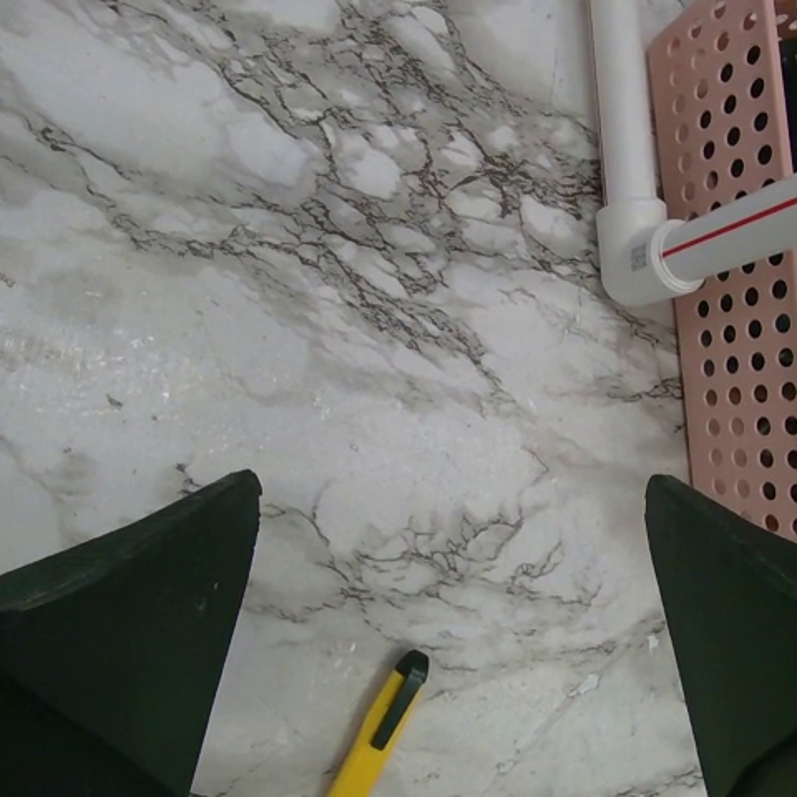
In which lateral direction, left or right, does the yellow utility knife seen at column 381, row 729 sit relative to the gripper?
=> left
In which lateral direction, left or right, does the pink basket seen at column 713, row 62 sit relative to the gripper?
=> right
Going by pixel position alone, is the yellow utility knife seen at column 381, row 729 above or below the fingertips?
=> below
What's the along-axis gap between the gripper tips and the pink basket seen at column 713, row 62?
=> 235 mm
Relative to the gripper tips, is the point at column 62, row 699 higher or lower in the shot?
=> lower
